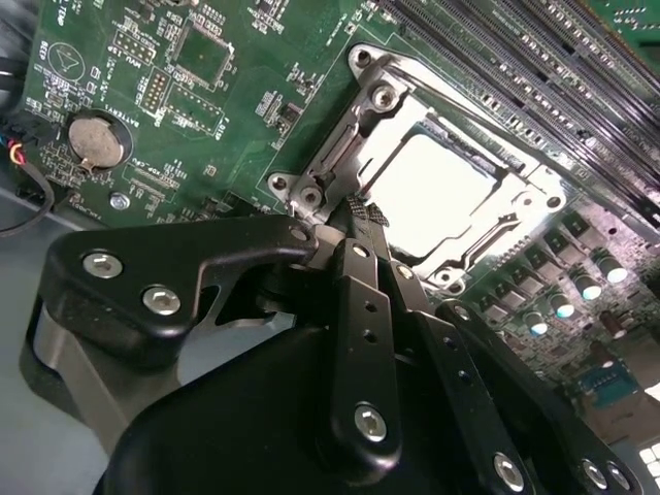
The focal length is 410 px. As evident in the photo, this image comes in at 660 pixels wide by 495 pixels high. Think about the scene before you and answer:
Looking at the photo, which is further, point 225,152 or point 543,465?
point 225,152

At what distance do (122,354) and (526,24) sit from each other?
14.1 cm

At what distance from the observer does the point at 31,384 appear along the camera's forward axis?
0.079m

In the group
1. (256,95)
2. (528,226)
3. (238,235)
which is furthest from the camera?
(528,226)

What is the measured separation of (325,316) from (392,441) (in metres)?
0.038

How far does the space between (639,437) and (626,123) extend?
0.156 m

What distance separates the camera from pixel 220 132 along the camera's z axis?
0.153 meters

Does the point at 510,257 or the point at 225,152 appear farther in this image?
the point at 510,257

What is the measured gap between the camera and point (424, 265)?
0.176 metres

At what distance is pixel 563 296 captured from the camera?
0.615 feet

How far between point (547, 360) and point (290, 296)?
0.173 metres

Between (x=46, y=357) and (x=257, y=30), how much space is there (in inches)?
4.39

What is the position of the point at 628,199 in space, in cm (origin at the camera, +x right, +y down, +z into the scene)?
(11.7, -1.8, 15.7)

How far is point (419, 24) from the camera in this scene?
127 mm

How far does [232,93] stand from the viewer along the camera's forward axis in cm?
14.4

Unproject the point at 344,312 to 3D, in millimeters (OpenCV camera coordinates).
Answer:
(4, 14, 86)

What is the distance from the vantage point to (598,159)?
149 mm

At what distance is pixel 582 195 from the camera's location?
0.160 metres

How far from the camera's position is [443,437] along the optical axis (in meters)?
0.072

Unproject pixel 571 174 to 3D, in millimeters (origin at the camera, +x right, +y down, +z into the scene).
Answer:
(93, -27, 155)

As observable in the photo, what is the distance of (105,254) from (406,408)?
0.063 m

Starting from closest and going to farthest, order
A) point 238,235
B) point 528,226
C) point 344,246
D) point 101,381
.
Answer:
point 101,381 < point 238,235 < point 344,246 < point 528,226

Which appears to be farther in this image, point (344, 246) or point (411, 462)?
point (344, 246)
